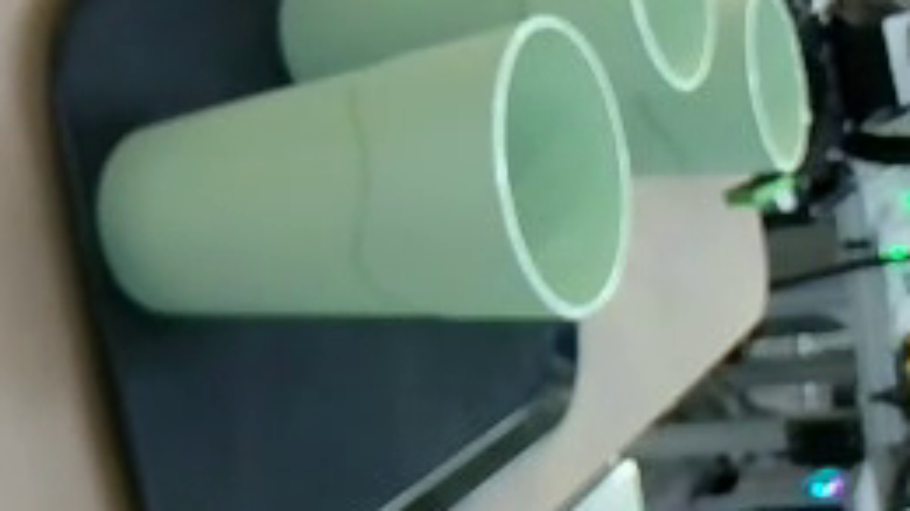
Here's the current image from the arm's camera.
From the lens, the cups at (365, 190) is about 34.8 centimeters away.
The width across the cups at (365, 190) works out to 7.3 centimeters.
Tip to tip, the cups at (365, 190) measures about 17.3 centimeters.
